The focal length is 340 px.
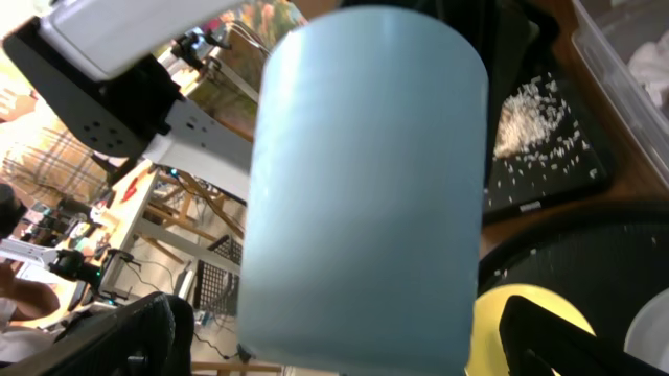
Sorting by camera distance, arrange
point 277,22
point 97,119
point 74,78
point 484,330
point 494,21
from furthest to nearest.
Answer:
point 277,22, point 484,330, point 97,119, point 74,78, point 494,21

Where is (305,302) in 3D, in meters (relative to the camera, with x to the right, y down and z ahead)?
(-0.005, 0.024, 0.069)

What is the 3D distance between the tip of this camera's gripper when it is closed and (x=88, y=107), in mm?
291

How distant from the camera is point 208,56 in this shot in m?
1.944

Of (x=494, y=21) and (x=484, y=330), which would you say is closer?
(x=494, y=21)

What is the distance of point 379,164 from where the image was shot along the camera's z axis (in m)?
0.073

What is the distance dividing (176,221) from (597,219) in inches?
93.40

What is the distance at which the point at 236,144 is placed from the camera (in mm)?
374

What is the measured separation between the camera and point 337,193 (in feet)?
0.242

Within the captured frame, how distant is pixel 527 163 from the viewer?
46.3 cm

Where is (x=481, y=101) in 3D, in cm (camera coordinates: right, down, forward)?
(4.1, -2.3, 9.3)

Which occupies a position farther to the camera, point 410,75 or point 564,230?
point 564,230

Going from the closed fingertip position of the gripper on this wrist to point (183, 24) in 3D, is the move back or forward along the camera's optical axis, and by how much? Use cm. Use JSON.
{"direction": "forward", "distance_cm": 14.9}

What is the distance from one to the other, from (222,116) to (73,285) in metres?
1.548

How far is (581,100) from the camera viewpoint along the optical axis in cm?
45.0

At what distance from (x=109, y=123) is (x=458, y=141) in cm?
31.0

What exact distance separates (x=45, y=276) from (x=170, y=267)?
1.163 meters

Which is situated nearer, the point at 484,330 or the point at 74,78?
the point at 74,78

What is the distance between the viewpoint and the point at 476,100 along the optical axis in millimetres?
88

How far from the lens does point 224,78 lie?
2.052 metres

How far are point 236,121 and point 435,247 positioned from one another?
8.514ft

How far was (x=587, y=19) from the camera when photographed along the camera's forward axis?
41.0cm

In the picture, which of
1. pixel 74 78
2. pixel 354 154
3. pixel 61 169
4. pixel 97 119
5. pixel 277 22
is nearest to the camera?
pixel 354 154

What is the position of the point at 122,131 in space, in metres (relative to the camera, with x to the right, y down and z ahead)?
(-0.184, -0.049, 0.297)

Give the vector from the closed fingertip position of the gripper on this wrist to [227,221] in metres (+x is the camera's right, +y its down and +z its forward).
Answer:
(-0.706, 0.202, 2.206)

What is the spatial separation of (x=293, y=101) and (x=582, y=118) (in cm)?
49.8

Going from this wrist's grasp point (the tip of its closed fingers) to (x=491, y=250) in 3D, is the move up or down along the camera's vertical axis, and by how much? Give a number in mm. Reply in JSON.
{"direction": "down", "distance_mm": 43}
